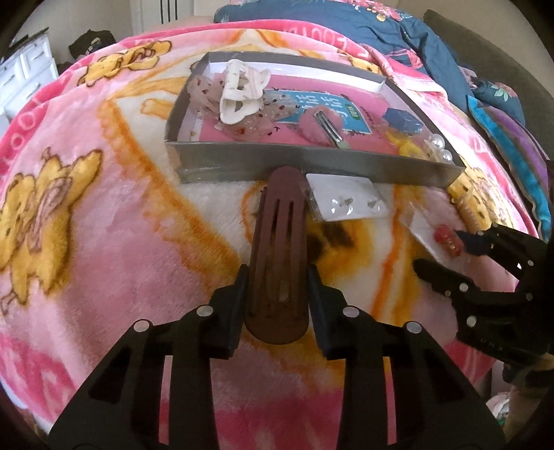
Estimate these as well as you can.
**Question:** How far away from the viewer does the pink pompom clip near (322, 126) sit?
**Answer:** Looks like 169 millimetres.

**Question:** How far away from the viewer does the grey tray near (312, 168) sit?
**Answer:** Looks like 151 millimetres.

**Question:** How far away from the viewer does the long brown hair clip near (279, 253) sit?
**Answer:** Looks like 116 millimetres.

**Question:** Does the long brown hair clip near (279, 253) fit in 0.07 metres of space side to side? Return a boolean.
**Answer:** true

